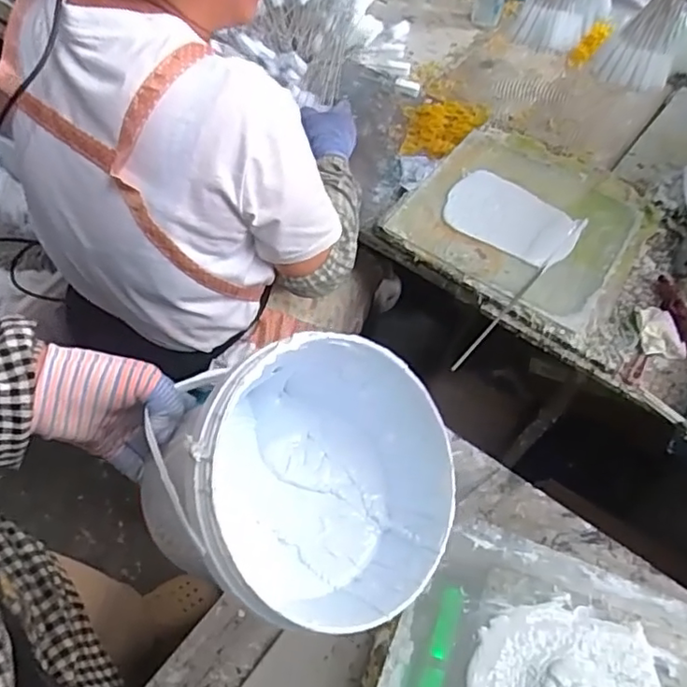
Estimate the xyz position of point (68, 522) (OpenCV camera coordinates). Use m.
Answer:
(-0.625, 0.409, 1.329)

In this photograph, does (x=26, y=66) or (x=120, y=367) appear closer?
(x=120, y=367)

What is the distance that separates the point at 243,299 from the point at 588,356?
495mm

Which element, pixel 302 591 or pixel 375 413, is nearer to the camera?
pixel 302 591

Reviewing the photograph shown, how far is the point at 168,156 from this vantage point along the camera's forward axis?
596 millimetres

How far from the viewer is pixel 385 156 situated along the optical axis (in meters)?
1.10

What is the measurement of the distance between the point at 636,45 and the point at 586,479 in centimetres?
75.7

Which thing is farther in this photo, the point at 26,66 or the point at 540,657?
the point at 26,66

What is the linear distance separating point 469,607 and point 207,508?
12.29 inches

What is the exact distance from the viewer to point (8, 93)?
671mm

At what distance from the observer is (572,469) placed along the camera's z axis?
1.18m

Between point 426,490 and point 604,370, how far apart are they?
49.0 cm

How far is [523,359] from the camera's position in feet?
4.12

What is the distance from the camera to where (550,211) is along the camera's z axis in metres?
1.00

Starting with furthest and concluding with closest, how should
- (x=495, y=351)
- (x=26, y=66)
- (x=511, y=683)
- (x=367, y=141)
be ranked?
1. (x=495, y=351)
2. (x=367, y=141)
3. (x=26, y=66)
4. (x=511, y=683)

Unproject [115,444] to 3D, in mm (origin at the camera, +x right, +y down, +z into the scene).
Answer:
(-188, 83, 485)

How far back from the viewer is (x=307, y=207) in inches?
26.66

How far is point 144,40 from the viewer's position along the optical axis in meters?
0.59

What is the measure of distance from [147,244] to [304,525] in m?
0.36

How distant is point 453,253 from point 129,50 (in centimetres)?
53.3

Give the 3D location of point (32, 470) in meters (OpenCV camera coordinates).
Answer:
(-0.748, 0.306, 1.411)

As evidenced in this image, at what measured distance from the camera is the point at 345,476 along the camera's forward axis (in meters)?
0.51

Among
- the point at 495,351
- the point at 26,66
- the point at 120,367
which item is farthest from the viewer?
the point at 495,351
